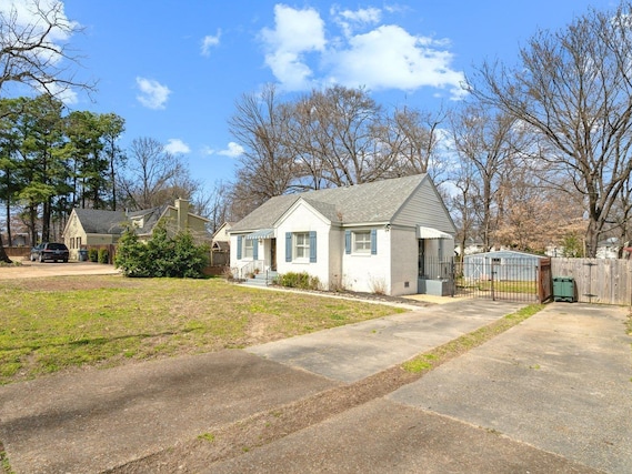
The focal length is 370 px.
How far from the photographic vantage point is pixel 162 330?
7.86 metres

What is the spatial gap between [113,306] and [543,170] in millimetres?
21367

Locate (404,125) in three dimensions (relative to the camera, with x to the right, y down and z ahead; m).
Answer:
(7.88, -9.90, 33.43)

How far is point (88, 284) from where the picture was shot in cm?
1546

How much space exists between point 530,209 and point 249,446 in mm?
38786

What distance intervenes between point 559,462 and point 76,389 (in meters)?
5.35

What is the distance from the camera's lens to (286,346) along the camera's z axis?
7.11 m

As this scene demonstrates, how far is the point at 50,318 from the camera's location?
334 inches

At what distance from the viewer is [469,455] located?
3.42 meters

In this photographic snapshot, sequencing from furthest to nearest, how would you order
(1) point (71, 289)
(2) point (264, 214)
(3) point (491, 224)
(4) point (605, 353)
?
(3) point (491, 224), (2) point (264, 214), (1) point (71, 289), (4) point (605, 353)

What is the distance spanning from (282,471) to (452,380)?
3332mm

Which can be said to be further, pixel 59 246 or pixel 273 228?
pixel 59 246

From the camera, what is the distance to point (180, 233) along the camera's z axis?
2251 centimetres

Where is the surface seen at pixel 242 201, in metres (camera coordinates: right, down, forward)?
(-7.26, -3.50, 36.44)

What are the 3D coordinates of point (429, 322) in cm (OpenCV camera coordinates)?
(302, 229, 1005)

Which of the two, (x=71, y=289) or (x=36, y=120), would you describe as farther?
(x=36, y=120)

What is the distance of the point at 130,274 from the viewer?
20.7 meters

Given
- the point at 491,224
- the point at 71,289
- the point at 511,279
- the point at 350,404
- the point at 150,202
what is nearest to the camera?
the point at 350,404

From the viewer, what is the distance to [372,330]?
29.0ft

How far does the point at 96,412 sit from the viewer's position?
3.99 m

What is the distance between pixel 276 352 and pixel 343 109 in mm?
30460

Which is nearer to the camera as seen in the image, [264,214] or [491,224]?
[264,214]

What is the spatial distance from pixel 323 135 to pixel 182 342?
29460 millimetres
